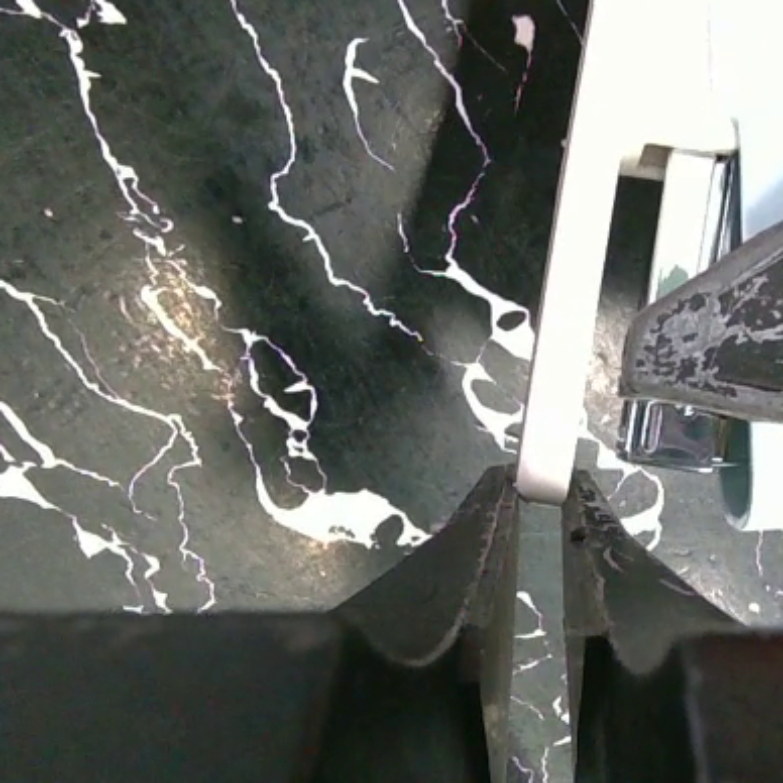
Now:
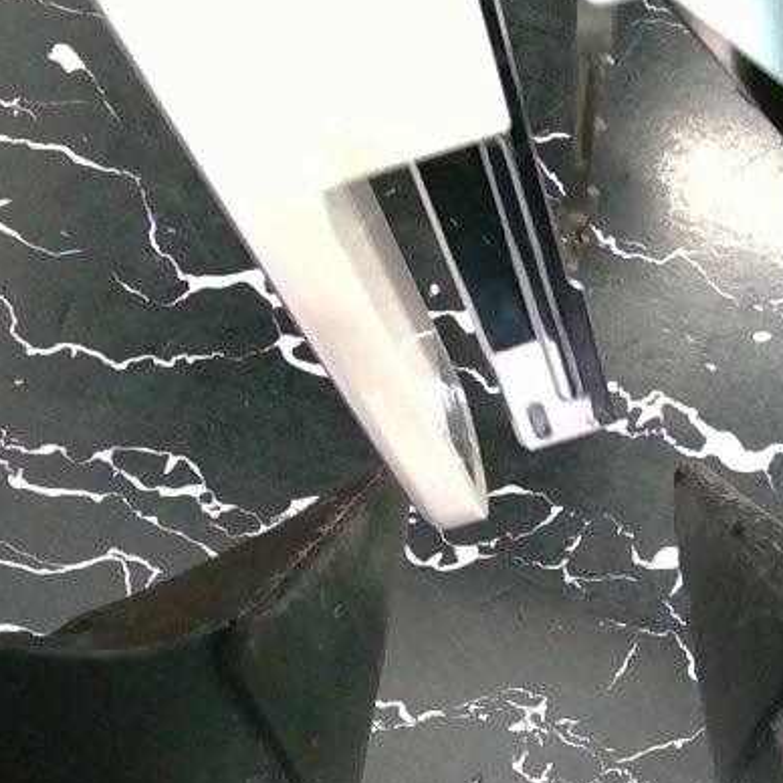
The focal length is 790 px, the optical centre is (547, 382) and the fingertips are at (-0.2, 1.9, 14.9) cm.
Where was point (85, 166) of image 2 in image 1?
[459, 116]
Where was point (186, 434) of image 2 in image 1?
[333, 375]
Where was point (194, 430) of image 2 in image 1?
[343, 377]
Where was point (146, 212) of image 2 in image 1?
[469, 189]
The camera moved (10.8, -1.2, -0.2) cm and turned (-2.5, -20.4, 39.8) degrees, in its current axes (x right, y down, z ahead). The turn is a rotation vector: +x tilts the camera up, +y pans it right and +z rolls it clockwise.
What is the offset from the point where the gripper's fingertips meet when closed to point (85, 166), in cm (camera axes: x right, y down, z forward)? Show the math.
Same point in image 1: (459, 116)
Lens distortion: small
Corrected for the turn = (459, 116) rotated by (2.5, 20.4, -39.8) degrees = (558, 108)
Disparity in x = 558 - 85 = 473 px
Pixels from centre = 558 - 547 = 11 px
Depth = (focal length × move right - pixels from centre × move ahead) / disparity = (790 × 10.8 - 11 × (-0.2)) / 473 = (8532 - (-2.2)) / 473 = 8534.2 / 473 = 18.0 cm
Right of the camera ≈ -10.7 cm
Down from the camera ≈ -5.0 cm
Offset = (right, down, depth) - fingertips = (-10.7, -5.0, 18.0) - (-0.2, 1.9, 14.9) = (-10.5, -6.9, 3.1) cm
Between the fingers? no
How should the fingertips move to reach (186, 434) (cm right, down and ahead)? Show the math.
Same point in image 1: (333, 375)
Lens distortion: small
Corrected for the turn = (333, 375) rotated by (2.5, 20.4, -39.8) degrees = (630, 385)
Disparity in x = 630 - 186 = 444 px
Pixels from centre = 630 - 547 = 83 px
Depth = (focal length × move right - pixels from centre × move ahead) / disparity = (790 × 10.8 - 83 × (-0.2)) / 444 = (8532 - (-16.6)) / 444 = 8548.6 / 444 = 19.3 cm
Right of the camera = (x - centre x) × depth / focal length = (186 - 547) × 19.3 / 790 = -8.8 cm
Down from the camera = (y - centre y) × depth / focal length = (434 - 382) × 19.3 / 790 = 1.3 cm
Offset = (right, down, depth) - fingertips = (-8.8, 1.3, 19.3) - (-0.2, 1.9, 14.9) = (-8.6, -0.6, 4.4) cm
Between the fingers? no
